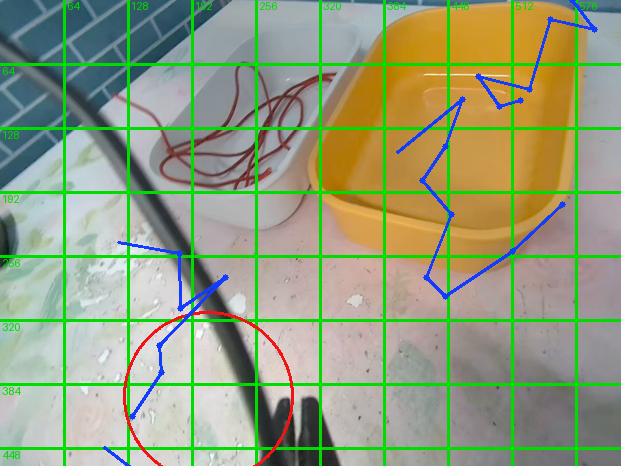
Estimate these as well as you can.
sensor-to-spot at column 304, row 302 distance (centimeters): 26.4
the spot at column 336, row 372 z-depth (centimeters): 23.0
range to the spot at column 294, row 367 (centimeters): 23.8
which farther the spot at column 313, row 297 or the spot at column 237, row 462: spot at column 313, row 297
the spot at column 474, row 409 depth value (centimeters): 20.1
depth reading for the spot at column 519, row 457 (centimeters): 18.5
